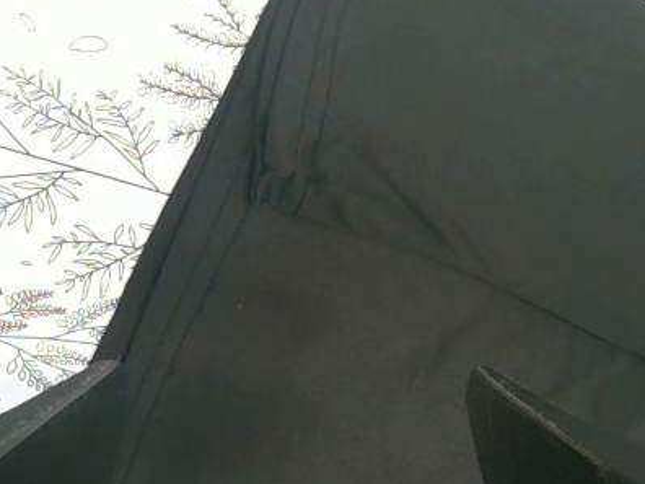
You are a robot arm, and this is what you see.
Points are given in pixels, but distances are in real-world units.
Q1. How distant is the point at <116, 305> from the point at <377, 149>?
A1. ~98 mm

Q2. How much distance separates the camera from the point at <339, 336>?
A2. ~219 mm

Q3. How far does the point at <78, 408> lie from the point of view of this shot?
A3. ~117 mm

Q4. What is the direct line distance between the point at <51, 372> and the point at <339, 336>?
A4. ~96 mm

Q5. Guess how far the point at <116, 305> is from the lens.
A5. ~203 mm

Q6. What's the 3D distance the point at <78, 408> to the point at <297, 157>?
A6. ~112 mm

